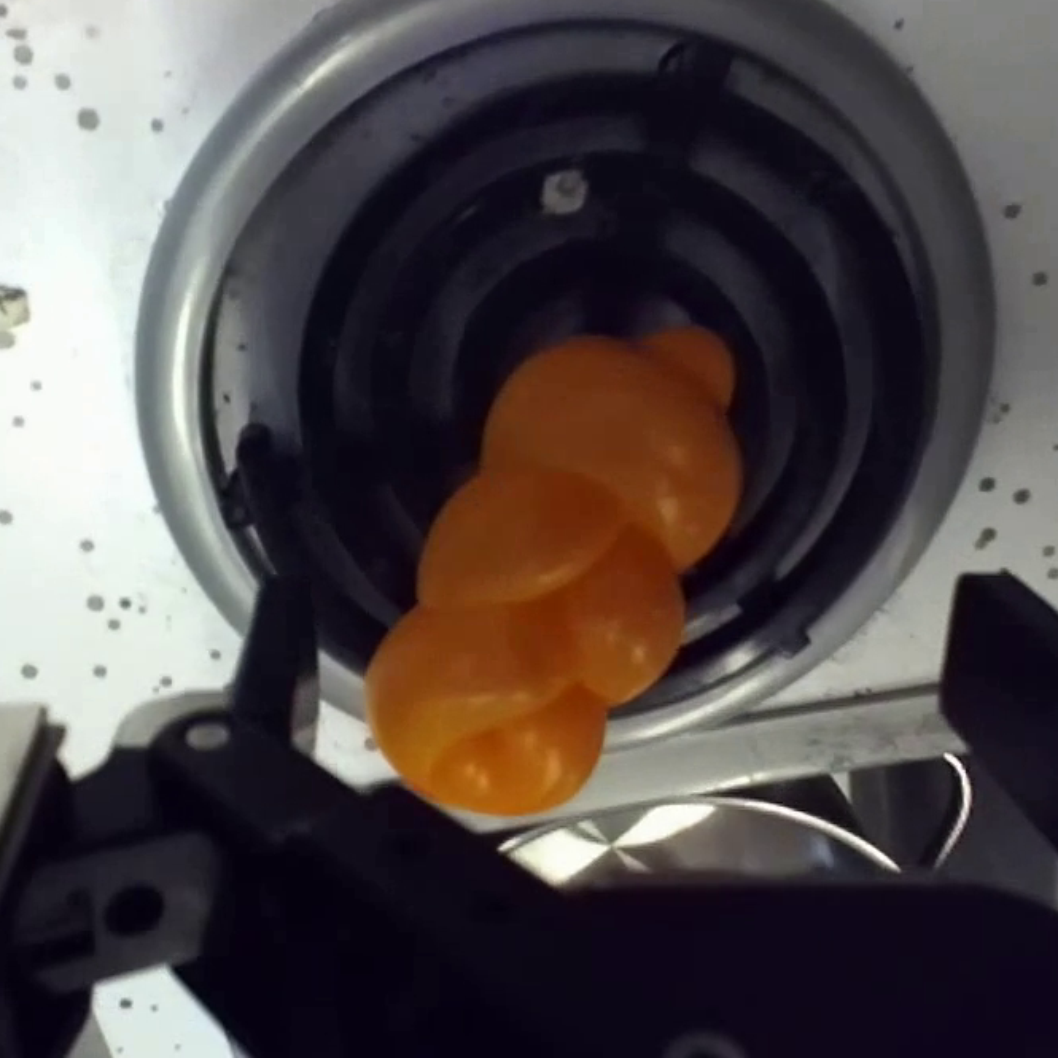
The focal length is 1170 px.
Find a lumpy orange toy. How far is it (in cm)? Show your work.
Position in the image: (535, 641)
Edge pixels: (443, 509), (685, 617)
Span in the image = √((685 - 443)² + (617 - 509)²) = 265 px
True span ≈ 3.8 cm
Depth = focal length · true span / span in the image = 1170 · 3.8 / 265 = 16.8 cm
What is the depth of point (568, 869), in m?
0.24
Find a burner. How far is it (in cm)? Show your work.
Position in the image: (626, 169)
Edge pixels: (150, 281), (985, 383)
Span in the image = √((985 - 150)² + (383 - 281)²) = 841 px
True span ≈ 13.2 cm
Depth = focal length · true span / span in the image = 1170 · 13.2 / 841 = 18.4 cm
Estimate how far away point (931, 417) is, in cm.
18.5
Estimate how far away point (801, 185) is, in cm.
16.7
